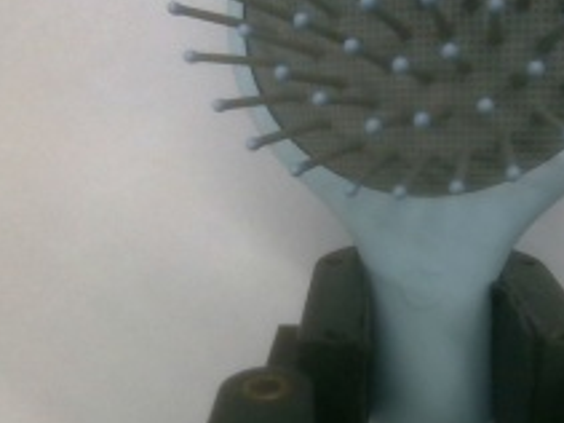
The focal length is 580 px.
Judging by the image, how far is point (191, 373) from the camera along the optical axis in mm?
152

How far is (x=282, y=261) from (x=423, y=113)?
7.8 centimetres

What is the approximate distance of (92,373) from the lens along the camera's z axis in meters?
0.159

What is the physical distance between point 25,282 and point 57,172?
0.101 ft

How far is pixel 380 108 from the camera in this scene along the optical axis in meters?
0.081

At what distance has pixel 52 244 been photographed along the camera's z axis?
16.7cm

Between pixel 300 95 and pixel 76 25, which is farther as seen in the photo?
pixel 76 25

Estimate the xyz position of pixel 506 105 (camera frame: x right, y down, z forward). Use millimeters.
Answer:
(30, -14, 76)

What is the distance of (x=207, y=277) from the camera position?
15.5 centimetres

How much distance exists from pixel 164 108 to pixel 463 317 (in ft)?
0.359

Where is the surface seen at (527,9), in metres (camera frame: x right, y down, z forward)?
(0.032, -0.026, 0.073)

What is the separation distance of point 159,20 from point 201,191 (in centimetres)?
4.9

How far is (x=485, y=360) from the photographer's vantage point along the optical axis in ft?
0.269

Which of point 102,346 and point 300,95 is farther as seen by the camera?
point 102,346

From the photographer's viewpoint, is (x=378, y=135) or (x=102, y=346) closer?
(x=378, y=135)

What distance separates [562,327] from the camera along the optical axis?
68 mm

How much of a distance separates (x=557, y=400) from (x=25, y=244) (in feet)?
0.478

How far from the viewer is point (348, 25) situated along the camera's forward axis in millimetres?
81

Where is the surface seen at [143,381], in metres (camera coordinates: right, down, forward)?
(-0.035, 0.044, 0.155)

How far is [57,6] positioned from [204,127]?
57 mm

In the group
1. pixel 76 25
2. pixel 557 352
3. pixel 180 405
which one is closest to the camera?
pixel 557 352

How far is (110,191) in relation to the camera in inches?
6.50

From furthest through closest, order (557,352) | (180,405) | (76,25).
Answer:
1. (76,25)
2. (180,405)
3. (557,352)
